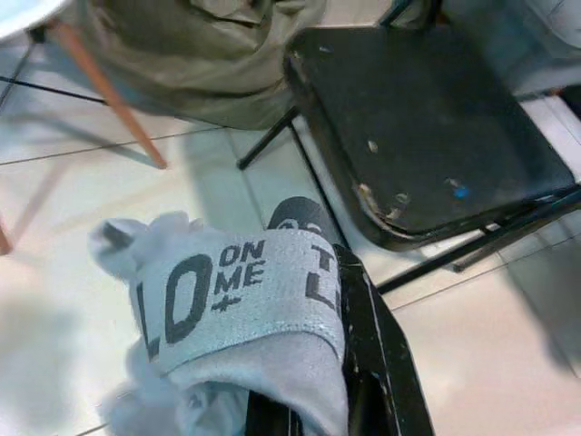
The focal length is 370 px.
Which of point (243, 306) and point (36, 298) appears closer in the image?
point (243, 306)

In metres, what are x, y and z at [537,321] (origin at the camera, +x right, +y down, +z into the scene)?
(0.582, 0.253, 0.870)

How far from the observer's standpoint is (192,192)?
2.794ft

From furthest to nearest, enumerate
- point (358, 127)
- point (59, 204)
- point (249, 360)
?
1. point (59, 204)
2. point (358, 127)
3. point (249, 360)

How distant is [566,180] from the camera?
56.2cm

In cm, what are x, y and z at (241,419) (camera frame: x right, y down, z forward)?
(-1.0, 3.9, 7.1)

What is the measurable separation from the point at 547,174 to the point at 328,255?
0.62 m

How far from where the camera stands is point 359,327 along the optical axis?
7.1 centimetres

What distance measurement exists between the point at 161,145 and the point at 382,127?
1.878 feet

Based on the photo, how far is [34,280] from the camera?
0.70 meters

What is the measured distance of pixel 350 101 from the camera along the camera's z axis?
534mm

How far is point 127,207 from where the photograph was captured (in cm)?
80.5

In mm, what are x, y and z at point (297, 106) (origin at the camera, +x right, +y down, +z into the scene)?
(7, -164, 563)

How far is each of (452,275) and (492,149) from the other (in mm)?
403

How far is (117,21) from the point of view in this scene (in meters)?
0.75

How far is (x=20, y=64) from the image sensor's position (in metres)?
0.89

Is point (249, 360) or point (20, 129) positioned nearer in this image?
point (249, 360)

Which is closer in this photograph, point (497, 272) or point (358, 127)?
point (358, 127)

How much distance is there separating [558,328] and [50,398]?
1.08 m

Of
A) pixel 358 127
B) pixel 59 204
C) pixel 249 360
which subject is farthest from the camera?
pixel 59 204

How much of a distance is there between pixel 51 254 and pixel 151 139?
33.5cm

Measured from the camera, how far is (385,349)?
0.221ft

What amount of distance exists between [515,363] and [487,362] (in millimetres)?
72
